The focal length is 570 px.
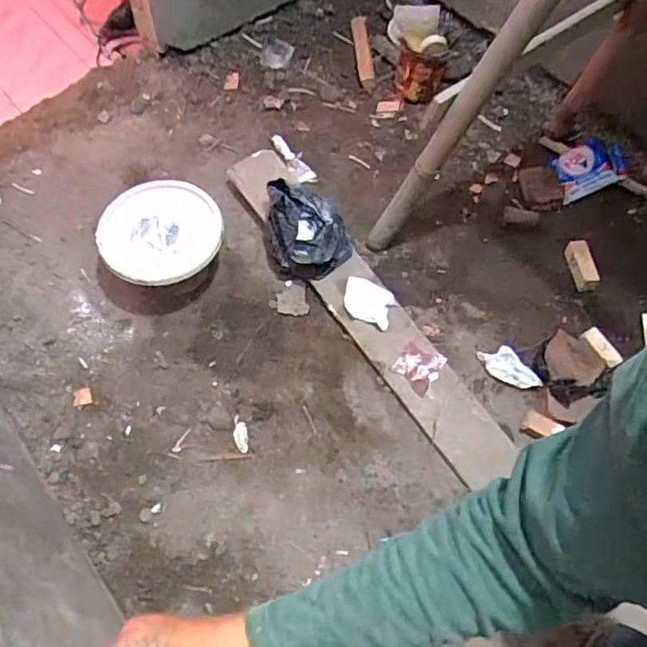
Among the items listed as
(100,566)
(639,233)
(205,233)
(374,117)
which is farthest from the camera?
(374,117)

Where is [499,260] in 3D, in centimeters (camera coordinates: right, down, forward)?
(48.0, -17.3, 154.8)

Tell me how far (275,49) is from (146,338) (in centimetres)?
104.0

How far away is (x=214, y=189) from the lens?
168.2cm

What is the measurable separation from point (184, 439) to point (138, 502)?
0.543 ft

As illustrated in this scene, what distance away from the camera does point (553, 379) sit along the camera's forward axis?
1353 millimetres

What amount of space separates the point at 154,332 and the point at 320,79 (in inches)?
39.23

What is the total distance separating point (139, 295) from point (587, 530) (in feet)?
4.344

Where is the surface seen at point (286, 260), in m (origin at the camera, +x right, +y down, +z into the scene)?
(-0.093, -0.157, 1.422)

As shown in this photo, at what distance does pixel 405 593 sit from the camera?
41.6 cm

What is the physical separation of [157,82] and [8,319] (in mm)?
852

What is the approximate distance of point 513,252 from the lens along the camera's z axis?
156.0 cm

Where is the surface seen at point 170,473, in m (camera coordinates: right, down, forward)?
(-0.346, 0.338, 1.276)

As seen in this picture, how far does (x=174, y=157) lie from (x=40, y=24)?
3.085 ft

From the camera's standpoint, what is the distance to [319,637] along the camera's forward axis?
0.422 meters

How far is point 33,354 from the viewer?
1393 millimetres

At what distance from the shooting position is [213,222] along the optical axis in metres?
1.380

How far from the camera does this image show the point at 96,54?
6.523 ft

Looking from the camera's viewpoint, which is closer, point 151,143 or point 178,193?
point 178,193

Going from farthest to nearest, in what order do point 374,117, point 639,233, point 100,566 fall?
point 374,117
point 639,233
point 100,566

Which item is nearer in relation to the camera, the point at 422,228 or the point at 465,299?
the point at 465,299

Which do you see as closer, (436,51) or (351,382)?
(351,382)

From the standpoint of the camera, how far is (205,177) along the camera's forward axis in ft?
5.590
